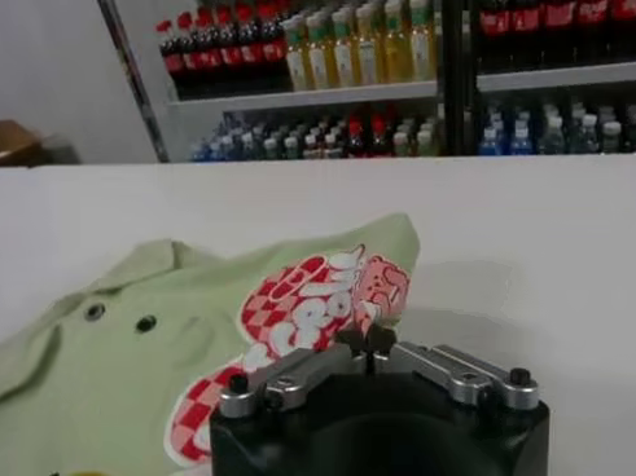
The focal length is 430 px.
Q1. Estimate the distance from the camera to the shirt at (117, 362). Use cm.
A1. 31.9 cm

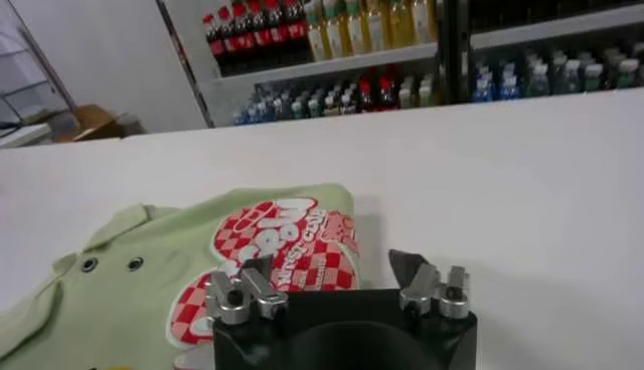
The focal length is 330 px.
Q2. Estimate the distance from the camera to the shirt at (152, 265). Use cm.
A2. 32.0 cm

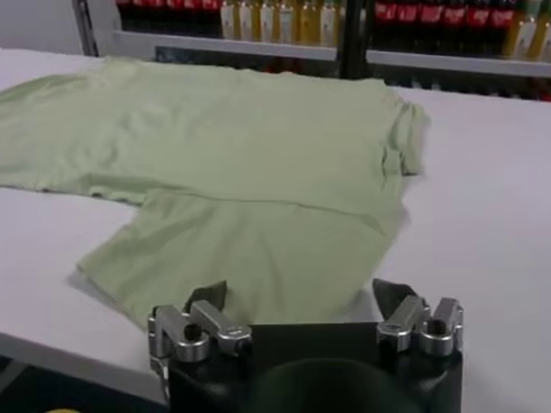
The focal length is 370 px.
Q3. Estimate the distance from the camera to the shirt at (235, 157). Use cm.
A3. 40.3 cm

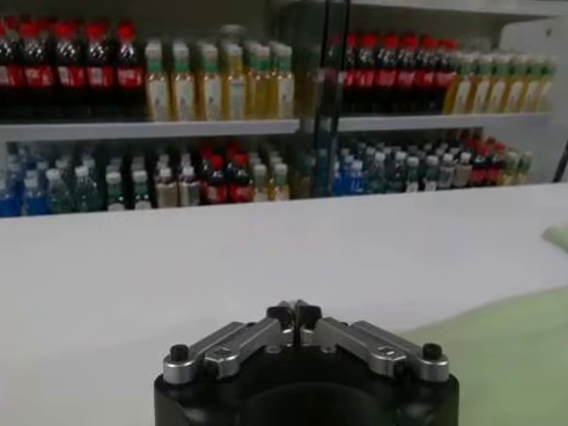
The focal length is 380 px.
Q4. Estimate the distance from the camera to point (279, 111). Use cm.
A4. 113.4 cm

